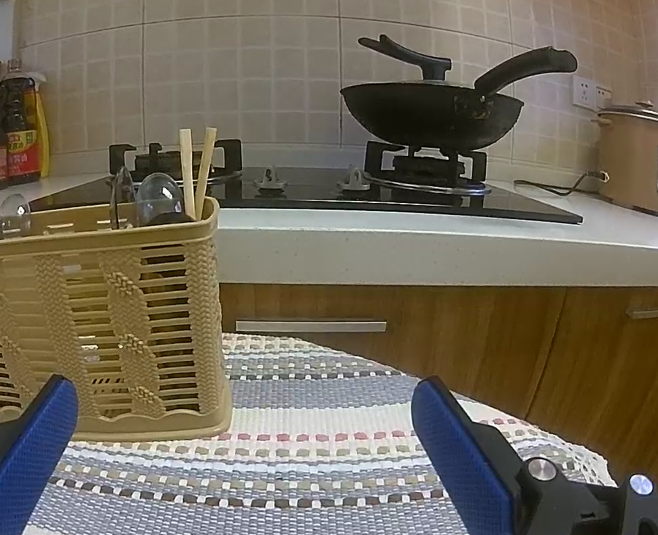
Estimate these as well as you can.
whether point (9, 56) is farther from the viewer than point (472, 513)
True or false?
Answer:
true
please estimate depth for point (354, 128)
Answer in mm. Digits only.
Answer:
899
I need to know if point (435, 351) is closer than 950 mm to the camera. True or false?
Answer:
true
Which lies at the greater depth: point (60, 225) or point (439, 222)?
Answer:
point (439, 222)
